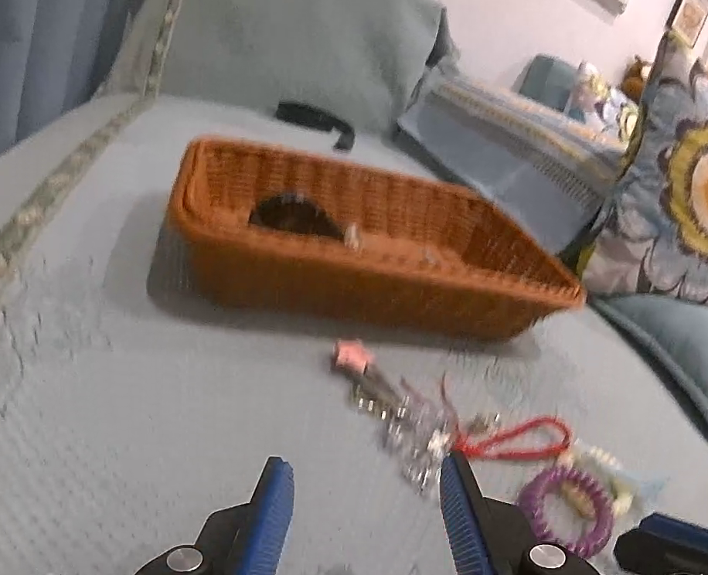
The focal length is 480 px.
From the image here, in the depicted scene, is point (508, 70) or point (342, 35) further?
point (508, 70)

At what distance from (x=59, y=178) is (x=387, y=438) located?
0.40 meters

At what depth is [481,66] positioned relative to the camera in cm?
140.6

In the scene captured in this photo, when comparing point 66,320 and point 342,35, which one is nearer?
point 66,320

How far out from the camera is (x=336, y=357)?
26.0 cm

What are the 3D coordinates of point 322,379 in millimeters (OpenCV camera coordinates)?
(-17, 49, 252)

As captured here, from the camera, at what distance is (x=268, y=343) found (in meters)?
0.27

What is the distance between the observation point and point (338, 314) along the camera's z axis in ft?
0.99

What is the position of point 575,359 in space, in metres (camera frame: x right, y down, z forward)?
(0.193, 0.059, 0.379)

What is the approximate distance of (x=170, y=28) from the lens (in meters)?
0.97

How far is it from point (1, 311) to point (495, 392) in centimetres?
30.9

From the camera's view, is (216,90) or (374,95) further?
(374,95)

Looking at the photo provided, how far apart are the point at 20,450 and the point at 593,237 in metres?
0.62

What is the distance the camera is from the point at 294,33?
3.489ft

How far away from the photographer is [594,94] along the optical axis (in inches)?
48.33

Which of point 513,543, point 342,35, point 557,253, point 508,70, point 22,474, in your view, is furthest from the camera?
point 508,70

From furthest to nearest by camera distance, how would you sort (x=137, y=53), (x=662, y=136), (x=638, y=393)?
(x=137, y=53)
(x=662, y=136)
(x=638, y=393)

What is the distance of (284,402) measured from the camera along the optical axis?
228 mm

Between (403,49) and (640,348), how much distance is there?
3.241 ft

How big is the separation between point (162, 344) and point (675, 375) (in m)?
0.51

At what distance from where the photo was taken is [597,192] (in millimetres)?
612

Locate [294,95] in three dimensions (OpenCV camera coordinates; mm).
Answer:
(-149, -481, 1112)

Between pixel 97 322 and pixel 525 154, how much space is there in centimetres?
73.5
